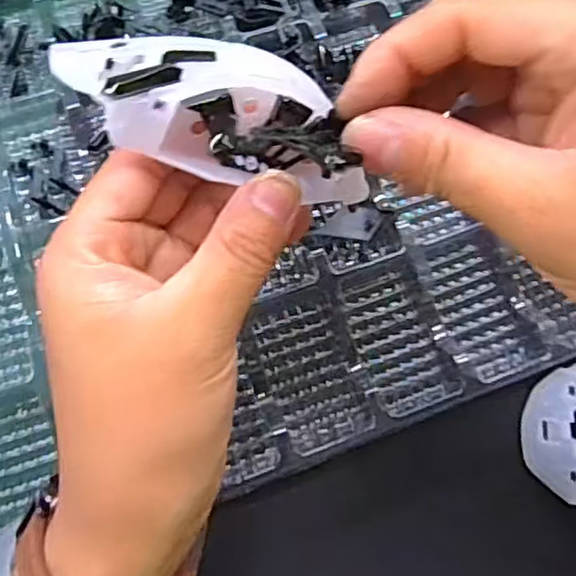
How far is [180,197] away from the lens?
0.216 m

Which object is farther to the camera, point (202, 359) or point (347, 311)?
point (347, 311)

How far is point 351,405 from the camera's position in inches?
11.91

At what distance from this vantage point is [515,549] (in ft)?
1.118

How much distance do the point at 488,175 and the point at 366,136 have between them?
0.031m

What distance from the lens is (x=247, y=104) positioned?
194 mm

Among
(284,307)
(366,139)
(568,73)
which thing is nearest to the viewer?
(568,73)

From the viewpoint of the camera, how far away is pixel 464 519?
345 millimetres

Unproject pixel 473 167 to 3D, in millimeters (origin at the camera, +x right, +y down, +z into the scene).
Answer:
(45, -30, 163)

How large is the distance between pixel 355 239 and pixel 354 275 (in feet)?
0.053

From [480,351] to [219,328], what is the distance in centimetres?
16.8

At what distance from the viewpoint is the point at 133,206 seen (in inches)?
7.67

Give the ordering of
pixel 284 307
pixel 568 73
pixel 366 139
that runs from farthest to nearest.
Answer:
pixel 284 307 → pixel 366 139 → pixel 568 73

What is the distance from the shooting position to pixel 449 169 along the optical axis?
16.5 cm

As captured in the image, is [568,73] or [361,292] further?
[361,292]

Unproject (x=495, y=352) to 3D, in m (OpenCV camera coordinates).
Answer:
(0.091, 0.025, 0.316)

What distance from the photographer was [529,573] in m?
0.340

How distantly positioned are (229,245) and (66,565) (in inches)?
3.84

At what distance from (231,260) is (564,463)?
196 mm

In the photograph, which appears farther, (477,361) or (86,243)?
(477,361)

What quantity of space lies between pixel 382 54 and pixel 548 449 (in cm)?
21.0

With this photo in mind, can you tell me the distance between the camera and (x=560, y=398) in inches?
12.39

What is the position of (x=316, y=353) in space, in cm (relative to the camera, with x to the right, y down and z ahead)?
(1.1, 2.6, 30.4)
